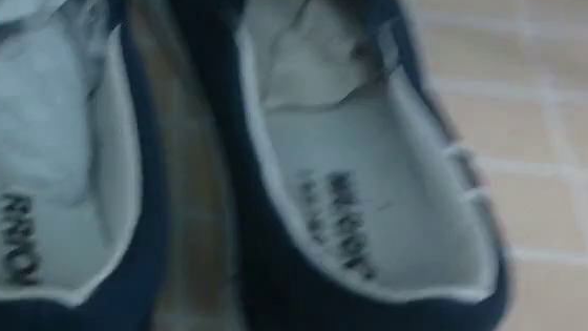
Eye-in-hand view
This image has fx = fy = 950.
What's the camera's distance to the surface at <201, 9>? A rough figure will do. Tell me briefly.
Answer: 11 in.
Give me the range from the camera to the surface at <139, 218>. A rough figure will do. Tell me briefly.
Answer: About 8 in.
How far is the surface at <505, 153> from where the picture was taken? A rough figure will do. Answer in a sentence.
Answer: The depth is 14 in.
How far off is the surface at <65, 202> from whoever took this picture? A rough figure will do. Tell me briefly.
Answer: Maybe 10 in.
